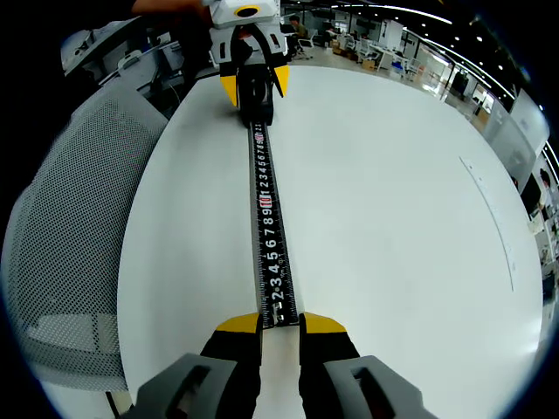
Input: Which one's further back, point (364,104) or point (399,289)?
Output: point (364,104)
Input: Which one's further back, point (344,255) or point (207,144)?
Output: point (207,144)
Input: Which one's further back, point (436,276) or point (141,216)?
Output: point (141,216)
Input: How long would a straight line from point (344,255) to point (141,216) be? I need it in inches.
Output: 8.4 in
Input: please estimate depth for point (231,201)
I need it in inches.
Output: 6.7 in
